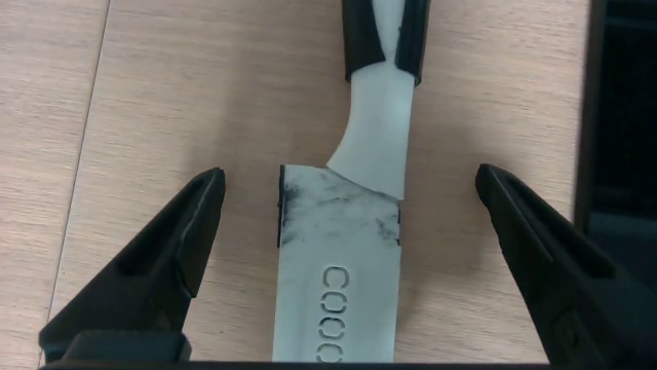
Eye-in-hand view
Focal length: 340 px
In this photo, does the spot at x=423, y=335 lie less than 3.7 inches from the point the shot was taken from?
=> No
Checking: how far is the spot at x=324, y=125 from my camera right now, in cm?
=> About 14.9 centimeters
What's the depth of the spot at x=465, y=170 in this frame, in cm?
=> About 14.7 centimeters
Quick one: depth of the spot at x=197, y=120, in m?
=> About 0.153 meters
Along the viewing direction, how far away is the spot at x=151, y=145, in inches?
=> About 6.1 inches
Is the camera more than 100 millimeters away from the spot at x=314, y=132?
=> Yes
